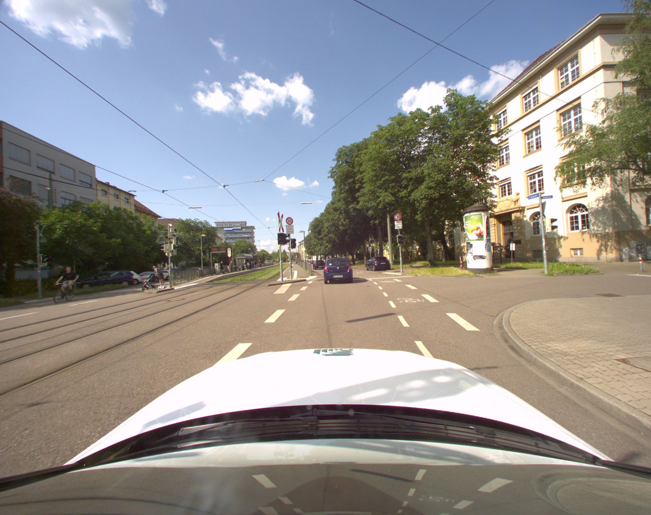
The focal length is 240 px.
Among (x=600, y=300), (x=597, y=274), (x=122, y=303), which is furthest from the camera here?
(x=597, y=274)

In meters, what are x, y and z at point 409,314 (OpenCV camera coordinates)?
(2.12, 1.53, 6.50)

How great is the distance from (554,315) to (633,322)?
1105mm

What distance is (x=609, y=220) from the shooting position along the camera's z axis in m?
18.4

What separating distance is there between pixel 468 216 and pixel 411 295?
952cm

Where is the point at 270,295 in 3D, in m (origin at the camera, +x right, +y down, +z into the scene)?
(-2.61, 1.69, 10.61)

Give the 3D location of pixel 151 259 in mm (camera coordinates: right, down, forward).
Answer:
(-25791, 443, 35195)

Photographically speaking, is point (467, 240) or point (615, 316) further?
point (467, 240)

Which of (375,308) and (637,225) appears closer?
(375,308)

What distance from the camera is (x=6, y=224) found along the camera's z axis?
729 inches

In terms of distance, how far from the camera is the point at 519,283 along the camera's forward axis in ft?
36.0

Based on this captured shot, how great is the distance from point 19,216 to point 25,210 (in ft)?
5.53

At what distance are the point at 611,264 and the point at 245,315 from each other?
80.5ft

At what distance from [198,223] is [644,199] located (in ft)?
222

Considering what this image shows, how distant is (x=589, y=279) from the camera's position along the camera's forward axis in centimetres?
1089

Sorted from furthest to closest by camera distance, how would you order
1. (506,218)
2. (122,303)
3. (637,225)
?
(506,218) > (637,225) > (122,303)

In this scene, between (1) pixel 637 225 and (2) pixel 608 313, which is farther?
(1) pixel 637 225

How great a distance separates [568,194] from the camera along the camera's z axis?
2109 centimetres

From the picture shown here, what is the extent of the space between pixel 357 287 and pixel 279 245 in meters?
6.36

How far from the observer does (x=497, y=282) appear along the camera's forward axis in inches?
451

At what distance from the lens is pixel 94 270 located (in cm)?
2796

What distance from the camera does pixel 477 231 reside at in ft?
50.0

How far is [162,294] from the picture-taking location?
13452 mm
